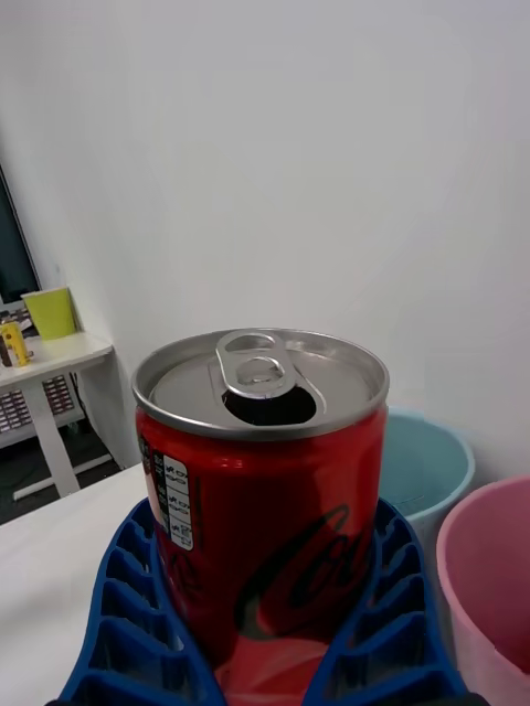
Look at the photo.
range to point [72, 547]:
65.7 cm.
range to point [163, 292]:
87.1 cm.
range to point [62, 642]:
49.2 cm.
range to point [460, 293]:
31.9 cm.
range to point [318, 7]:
35.3 cm.
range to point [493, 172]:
27.5 cm.
